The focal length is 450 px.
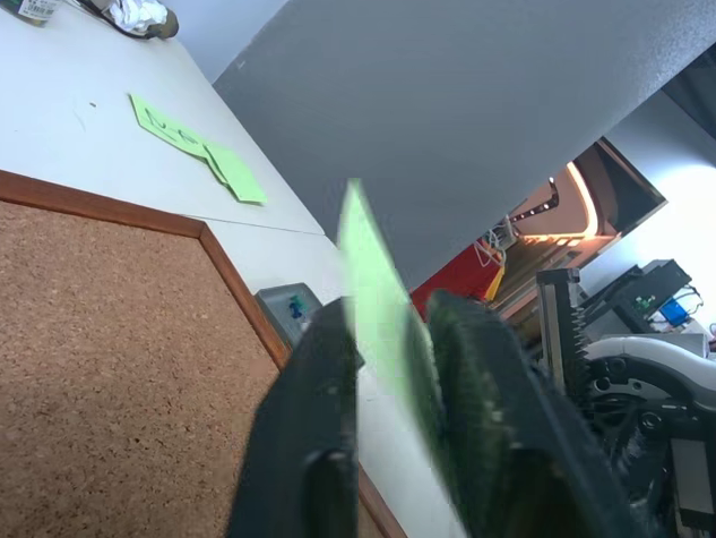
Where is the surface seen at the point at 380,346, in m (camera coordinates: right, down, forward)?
(0.004, 0.013, 0.077)

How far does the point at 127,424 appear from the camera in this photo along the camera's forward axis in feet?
0.518

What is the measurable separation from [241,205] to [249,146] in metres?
0.215

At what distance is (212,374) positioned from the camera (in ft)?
0.693

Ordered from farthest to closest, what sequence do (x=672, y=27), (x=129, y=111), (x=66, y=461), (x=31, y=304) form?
(x=672, y=27) → (x=129, y=111) → (x=31, y=304) → (x=66, y=461)

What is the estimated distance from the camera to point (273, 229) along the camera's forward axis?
45.5cm

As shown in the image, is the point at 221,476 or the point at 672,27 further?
the point at 672,27

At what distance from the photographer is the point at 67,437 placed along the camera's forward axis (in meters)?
0.138

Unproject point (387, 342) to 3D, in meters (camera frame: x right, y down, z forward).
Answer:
(0.005, 0.013, 0.079)

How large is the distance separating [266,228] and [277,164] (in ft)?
1.222

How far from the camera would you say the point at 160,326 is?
0.675ft

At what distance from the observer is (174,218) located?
0.280 m

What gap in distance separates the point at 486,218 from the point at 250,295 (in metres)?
0.608

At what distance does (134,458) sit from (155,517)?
0.021 meters

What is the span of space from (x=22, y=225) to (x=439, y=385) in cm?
18.8

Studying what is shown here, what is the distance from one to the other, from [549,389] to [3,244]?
19.6 cm

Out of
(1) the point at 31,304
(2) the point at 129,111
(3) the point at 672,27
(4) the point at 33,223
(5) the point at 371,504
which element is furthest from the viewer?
(3) the point at 672,27

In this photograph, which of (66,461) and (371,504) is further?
(371,504)

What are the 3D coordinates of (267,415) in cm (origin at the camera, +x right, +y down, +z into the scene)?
(-1.3, 2.1, 6.5)

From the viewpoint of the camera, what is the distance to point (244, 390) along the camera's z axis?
222 mm

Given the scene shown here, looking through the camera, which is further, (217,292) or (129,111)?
(129,111)

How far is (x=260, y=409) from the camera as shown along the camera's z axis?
6.6 centimetres

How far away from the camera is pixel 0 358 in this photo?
0.139 metres
